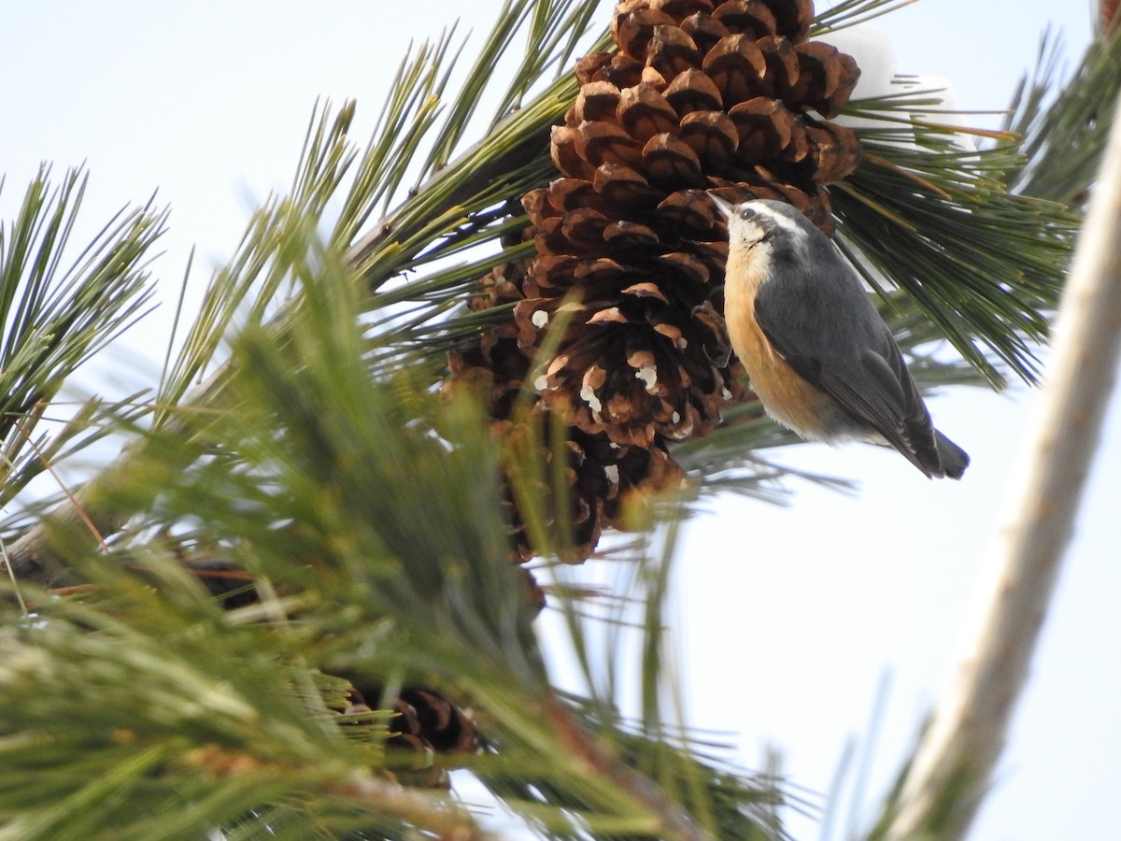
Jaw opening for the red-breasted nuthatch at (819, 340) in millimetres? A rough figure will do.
47 mm wide.
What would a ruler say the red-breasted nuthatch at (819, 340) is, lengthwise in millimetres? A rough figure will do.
Estimated 115 mm.
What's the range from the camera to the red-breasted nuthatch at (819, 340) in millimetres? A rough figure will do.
Roughly 574 mm from the viewpoint.
